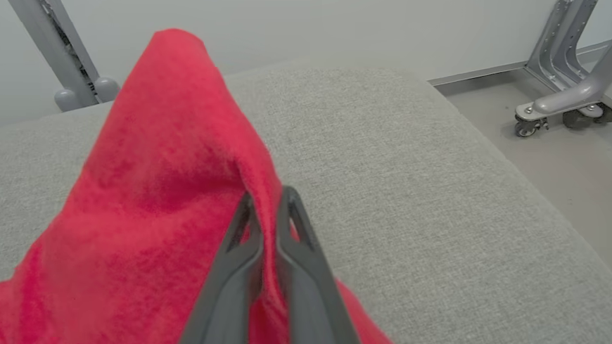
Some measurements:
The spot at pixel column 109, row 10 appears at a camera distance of 51.0 cm.
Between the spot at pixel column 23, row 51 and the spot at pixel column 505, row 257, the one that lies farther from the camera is the spot at pixel column 23, row 51.
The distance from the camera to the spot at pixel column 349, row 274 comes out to 22.4 cm.
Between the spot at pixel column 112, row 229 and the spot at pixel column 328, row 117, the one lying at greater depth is the spot at pixel column 328, row 117.
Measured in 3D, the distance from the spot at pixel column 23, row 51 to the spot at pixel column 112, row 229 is 57.2 cm.
